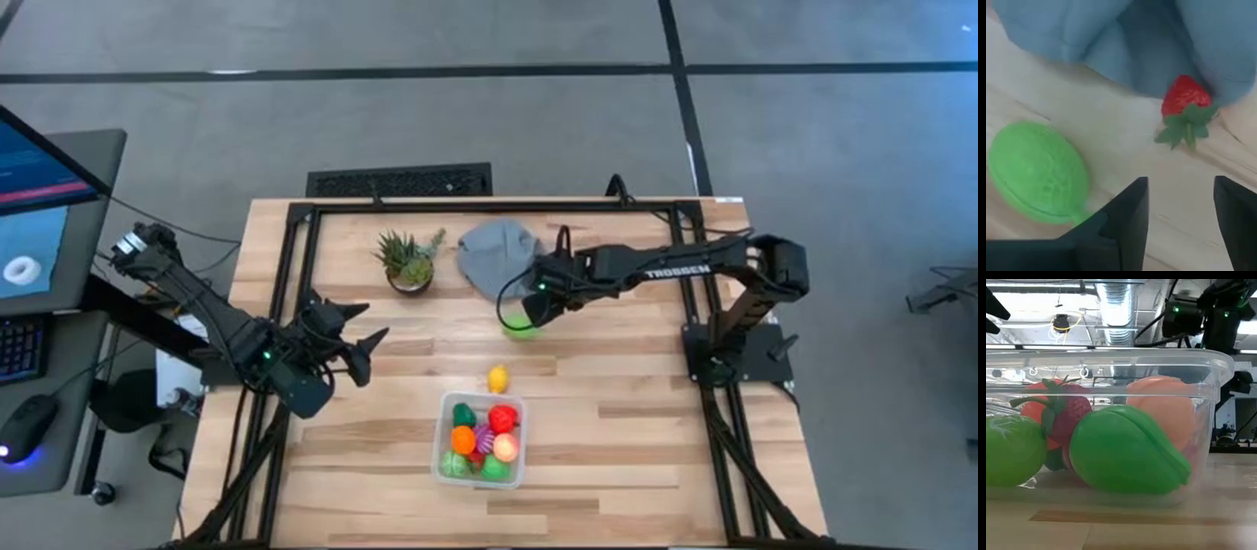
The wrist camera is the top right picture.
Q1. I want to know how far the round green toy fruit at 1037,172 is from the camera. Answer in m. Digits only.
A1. 0.137

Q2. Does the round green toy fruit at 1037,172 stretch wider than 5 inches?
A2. No

